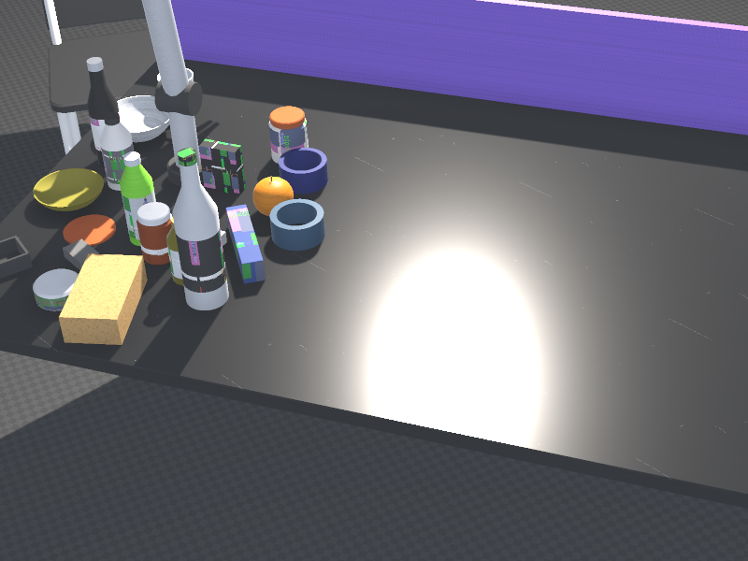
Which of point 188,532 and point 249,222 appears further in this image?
point 188,532

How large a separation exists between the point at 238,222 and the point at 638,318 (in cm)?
74.6

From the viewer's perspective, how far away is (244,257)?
7.478ft

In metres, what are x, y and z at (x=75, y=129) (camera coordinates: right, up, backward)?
(-0.968, 0.489, -4.136)

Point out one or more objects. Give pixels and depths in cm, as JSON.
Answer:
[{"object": "jar", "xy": [287, 131], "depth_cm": 254.1}, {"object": "bottle", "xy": [198, 239], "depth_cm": 214.3}]

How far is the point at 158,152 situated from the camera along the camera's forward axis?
2.655m

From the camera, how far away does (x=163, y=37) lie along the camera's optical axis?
92.03 inches

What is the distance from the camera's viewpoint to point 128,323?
2203mm

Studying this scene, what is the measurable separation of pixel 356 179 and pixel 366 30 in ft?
1.351

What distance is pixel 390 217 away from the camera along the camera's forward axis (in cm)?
244.2

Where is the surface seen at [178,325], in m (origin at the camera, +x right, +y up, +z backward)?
(-0.338, -0.078, -2.205)

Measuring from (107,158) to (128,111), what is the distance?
270mm

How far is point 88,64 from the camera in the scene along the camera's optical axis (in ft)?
8.164

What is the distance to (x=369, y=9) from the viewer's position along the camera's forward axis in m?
2.742

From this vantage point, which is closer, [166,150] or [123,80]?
[166,150]

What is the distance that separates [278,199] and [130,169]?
28.3 centimetres

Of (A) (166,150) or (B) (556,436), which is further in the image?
(A) (166,150)

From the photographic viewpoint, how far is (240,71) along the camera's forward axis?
2.922 m
